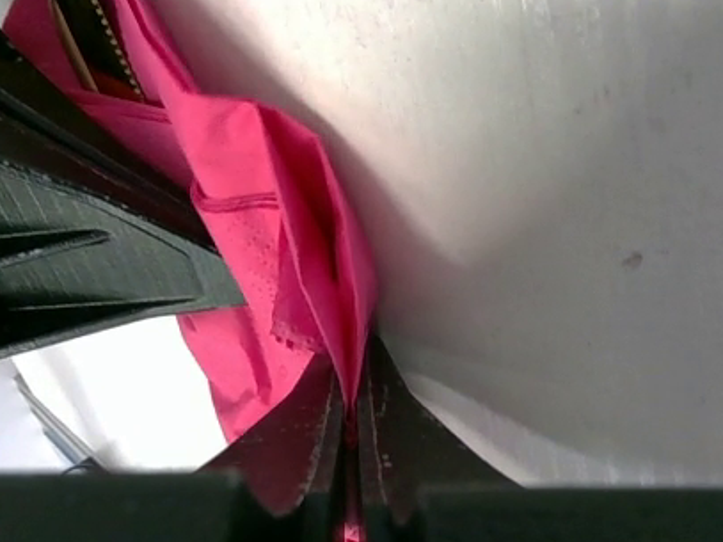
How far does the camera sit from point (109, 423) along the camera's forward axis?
452 mm

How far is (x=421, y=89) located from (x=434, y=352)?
0.177 feet

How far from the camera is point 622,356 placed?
0.101 metres

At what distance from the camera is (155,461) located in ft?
1.337

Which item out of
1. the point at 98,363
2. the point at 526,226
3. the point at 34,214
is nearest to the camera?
the point at 526,226

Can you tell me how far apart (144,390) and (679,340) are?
30.0 centimetres

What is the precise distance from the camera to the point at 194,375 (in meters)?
0.278

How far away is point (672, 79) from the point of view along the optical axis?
7.6 cm

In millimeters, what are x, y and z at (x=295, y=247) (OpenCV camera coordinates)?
(-12, -5, 127)

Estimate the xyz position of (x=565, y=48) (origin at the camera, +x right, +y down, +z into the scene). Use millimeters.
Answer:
(25, -27, 84)

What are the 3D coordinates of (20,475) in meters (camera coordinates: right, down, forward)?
(-0.017, 0.010, 0.034)

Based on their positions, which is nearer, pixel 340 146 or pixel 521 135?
pixel 521 135

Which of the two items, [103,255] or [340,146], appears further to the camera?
[103,255]

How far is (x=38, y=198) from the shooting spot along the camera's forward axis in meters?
0.154

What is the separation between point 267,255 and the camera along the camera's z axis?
0.470 feet

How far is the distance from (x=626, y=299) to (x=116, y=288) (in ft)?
0.392

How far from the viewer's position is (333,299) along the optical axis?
12.9 cm

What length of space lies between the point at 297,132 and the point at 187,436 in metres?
0.236

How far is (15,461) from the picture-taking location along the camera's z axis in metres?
0.780

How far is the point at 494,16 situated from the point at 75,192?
0.337ft

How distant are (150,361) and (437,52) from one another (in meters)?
0.252

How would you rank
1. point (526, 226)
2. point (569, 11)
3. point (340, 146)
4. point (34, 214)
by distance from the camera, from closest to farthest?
1. point (569, 11)
2. point (526, 226)
3. point (340, 146)
4. point (34, 214)

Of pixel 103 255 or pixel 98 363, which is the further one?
pixel 98 363
